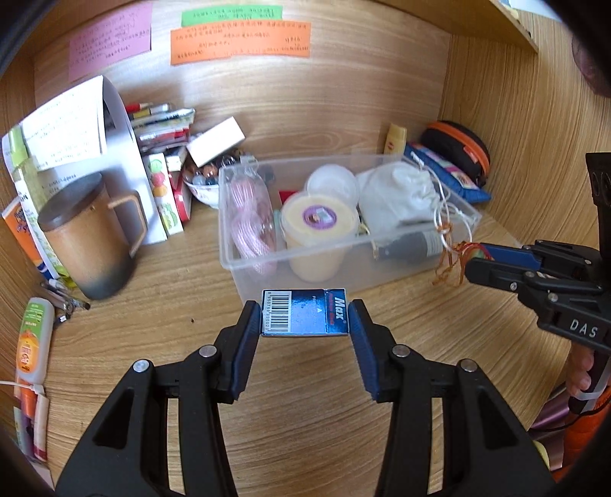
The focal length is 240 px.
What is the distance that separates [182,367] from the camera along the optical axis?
0.214 feet

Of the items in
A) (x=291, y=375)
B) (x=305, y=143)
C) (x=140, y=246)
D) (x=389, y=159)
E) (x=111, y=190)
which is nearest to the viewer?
(x=291, y=375)

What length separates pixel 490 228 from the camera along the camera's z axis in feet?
1.06

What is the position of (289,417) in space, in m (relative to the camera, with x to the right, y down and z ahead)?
(-0.011, 0.120, 0.134)

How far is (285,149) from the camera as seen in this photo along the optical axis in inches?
14.66

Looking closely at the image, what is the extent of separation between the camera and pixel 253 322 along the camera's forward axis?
103 millimetres

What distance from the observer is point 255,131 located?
1.098ft

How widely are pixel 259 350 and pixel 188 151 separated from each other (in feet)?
0.83

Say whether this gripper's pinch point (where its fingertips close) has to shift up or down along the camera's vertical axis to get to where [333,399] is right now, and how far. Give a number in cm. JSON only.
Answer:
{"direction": "down", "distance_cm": 7.7}

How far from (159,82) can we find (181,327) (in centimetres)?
32.5

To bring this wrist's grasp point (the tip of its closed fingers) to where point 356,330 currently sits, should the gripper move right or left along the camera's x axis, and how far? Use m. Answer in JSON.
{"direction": "right", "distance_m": 0.024}

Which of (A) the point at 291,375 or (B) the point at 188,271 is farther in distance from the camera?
(B) the point at 188,271

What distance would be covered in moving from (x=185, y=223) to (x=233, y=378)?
0.28 metres

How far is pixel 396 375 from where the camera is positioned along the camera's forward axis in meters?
0.07

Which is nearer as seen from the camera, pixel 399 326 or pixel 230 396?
pixel 230 396

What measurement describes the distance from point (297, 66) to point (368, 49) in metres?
0.14

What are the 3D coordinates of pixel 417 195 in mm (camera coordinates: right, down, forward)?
(115, -53, 216)

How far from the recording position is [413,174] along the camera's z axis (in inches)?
8.69

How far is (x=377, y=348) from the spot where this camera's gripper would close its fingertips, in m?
0.06

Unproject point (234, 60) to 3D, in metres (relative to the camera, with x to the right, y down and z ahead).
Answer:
(-0.102, -0.268, 0.247)

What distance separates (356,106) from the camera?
1.182 ft

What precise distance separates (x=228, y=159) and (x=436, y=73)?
46.1cm

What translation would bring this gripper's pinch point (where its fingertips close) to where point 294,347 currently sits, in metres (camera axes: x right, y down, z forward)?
(-0.008, 0.046, 0.047)

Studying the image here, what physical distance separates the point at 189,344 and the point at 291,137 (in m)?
0.34

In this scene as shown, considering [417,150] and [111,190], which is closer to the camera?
[111,190]

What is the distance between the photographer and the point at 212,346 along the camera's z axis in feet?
0.26

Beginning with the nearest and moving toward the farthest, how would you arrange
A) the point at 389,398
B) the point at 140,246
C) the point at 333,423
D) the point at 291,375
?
the point at 389,398 < the point at 333,423 < the point at 291,375 < the point at 140,246
